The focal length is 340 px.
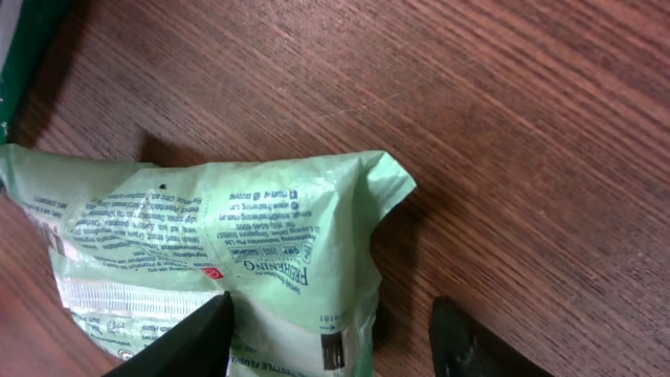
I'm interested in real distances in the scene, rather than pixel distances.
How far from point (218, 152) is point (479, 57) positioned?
0.081 metres

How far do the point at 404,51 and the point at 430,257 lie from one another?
0.179 feet

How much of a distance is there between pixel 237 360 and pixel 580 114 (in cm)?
10.4

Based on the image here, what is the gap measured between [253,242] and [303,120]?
1.57 inches

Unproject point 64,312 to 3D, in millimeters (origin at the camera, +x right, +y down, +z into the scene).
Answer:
(-133, 62, 167)

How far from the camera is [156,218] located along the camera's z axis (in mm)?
82

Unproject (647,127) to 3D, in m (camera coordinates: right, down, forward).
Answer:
(0.066, -0.013, 0.070)

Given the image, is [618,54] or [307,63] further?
[307,63]

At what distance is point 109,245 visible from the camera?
3.53 inches

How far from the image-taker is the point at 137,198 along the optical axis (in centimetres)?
8.6

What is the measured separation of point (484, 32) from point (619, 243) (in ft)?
0.187

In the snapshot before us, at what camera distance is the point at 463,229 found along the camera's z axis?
0.089 m

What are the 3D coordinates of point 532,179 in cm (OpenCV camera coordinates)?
(4.8, -0.2, 8.0)

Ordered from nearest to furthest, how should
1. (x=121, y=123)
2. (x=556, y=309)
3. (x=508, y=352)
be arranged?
(x=508, y=352)
(x=556, y=309)
(x=121, y=123)

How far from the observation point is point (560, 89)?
7.4 cm

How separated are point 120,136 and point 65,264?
1.92 inches

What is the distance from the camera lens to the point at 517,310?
0.290ft

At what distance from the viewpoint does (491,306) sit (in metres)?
0.090

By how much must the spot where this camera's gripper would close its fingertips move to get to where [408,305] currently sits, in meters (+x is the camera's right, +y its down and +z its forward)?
(0.023, 0.000, 0.004)

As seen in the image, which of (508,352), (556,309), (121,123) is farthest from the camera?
(121,123)

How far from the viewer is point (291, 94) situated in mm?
97

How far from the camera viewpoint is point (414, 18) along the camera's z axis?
0.267ft

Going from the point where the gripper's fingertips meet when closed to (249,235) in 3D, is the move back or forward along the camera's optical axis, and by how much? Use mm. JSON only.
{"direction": "back", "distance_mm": 21}

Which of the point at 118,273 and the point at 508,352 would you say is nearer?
the point at 508,352

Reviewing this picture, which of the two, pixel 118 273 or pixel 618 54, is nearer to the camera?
pixel 618 54

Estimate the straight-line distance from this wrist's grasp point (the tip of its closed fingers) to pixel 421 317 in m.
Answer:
0.027

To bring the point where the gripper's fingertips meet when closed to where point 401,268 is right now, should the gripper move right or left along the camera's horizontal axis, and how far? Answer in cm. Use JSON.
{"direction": "right", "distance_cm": 2.0}
